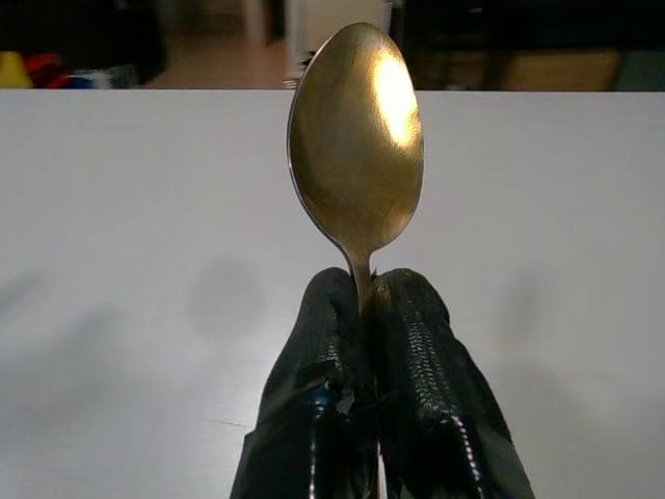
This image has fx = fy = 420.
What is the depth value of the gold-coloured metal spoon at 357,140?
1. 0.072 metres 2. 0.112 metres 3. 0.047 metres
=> 2
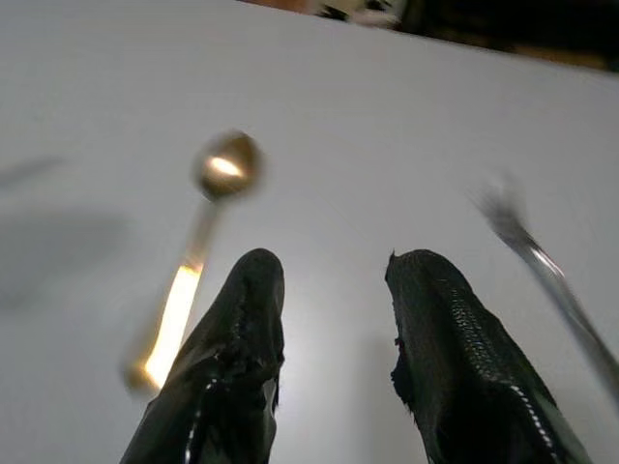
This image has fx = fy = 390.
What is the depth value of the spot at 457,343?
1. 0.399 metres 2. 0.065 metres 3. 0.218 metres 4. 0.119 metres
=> 2
